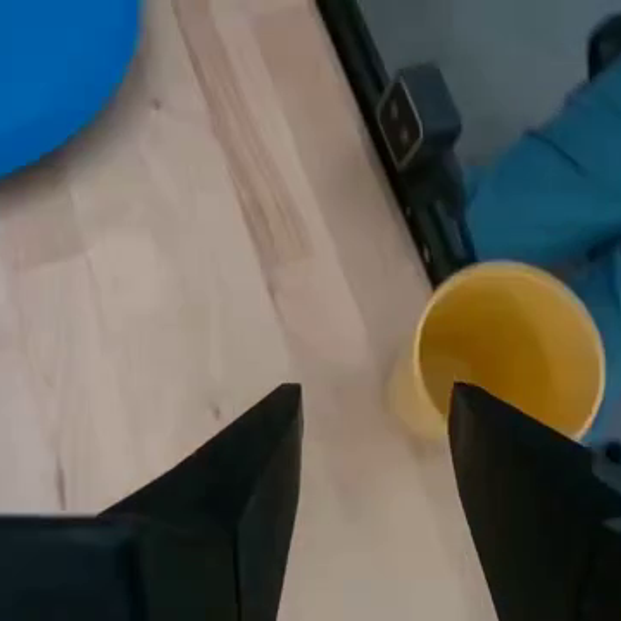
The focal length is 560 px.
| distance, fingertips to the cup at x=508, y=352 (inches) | 8.3 |
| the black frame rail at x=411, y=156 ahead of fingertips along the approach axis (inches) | 9.9 |
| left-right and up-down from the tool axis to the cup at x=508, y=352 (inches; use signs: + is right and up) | [+3.6, -2.6] |
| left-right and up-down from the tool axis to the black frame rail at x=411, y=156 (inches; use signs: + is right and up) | [+1.7, +1.2] |
